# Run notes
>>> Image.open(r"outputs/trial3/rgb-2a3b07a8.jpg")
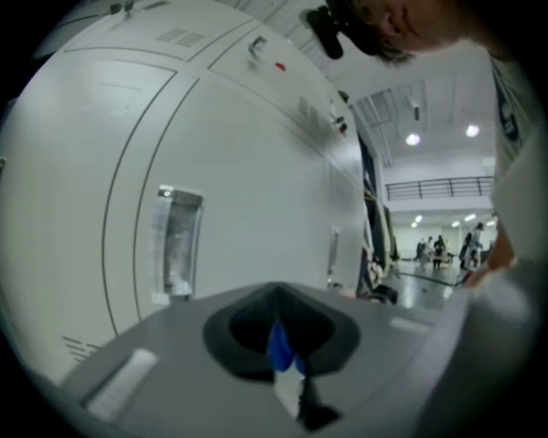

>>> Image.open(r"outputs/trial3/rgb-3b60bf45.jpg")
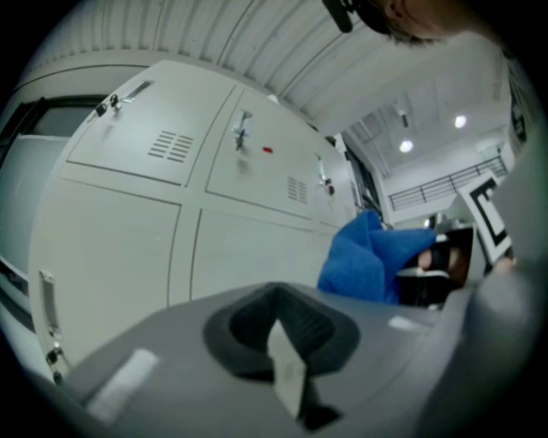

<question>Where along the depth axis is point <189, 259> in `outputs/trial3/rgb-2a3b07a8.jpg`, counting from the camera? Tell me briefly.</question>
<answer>It's 106 mm away.</answer>
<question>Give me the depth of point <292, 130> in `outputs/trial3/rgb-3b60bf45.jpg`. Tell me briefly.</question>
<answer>Estimated at 408 mm.</answer>
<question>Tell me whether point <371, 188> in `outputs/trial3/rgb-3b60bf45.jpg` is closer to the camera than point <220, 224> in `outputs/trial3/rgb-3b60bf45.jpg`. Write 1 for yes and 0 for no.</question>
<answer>0</answer>
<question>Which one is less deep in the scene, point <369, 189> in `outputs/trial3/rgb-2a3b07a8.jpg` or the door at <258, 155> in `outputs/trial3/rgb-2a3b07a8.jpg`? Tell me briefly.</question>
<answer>The door at <258, 155> in `outputs/trial3/rgb-2a3b07a8.jpg`, it seems.</answer>
